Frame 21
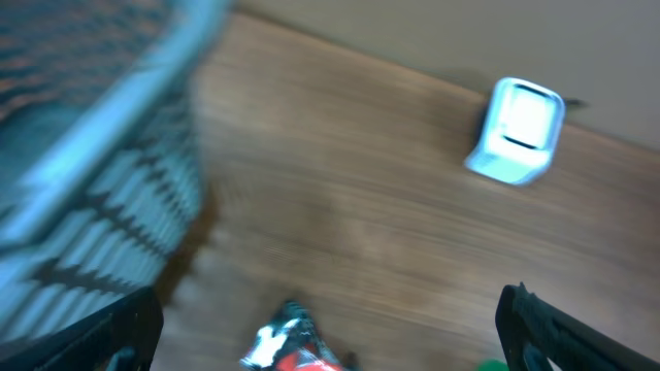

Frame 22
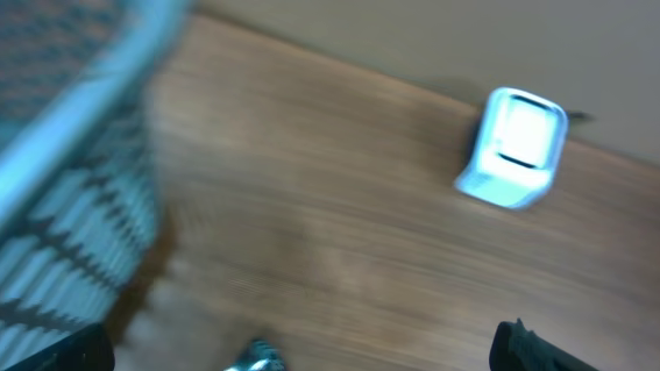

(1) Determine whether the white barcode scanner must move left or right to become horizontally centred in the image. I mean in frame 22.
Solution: left
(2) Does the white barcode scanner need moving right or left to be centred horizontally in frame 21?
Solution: left
